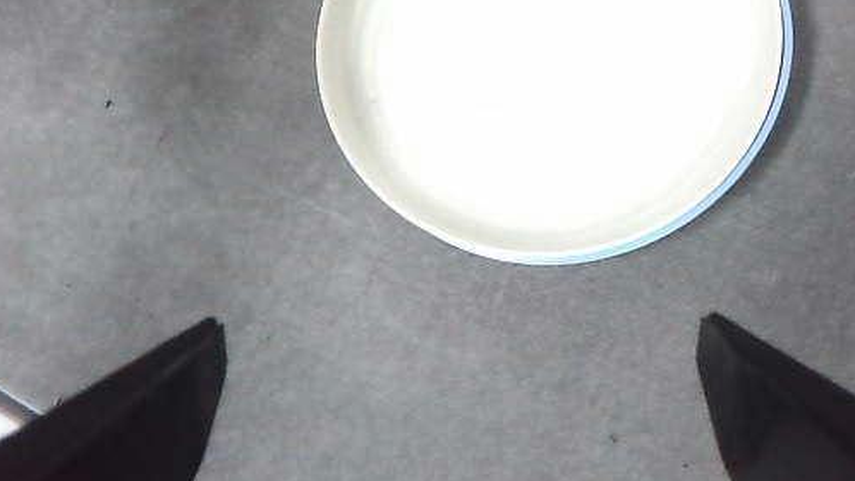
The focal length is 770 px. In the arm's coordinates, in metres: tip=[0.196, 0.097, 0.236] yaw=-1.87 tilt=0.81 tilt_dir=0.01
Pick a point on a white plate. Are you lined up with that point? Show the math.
White plate: at (553, 54)
Going straight down, the gripper lands at: (619, 425)
Gap right in the image ≈ -0.018 m
Gap up in the image ≈ 0.165 m
Image right, in the arm's axes = (cos(yaw), sin(yaw)) = (cos(-1.87), sin(-1.87)) = (-0.295, -0.956)
Image up, in the arm's axes = (-sin(yaw), cos(yaw)) = (0.956, -0.295)
Move = gap right × image right + gap up × image up = -0.018 × (-0.295, -0.956) + 0.165 × (0.956, -0.295) = (0.163, -0.031) m
New position = tip + move = (0.196, 0.097) + (0.163, -0.031) = (0.359, 0.066) m
Distance to move = √(0.163² + (-0.031)²) = 0.166 m
Lined up (within 0.02 m)? 0.166 ≥ 0.02, so no
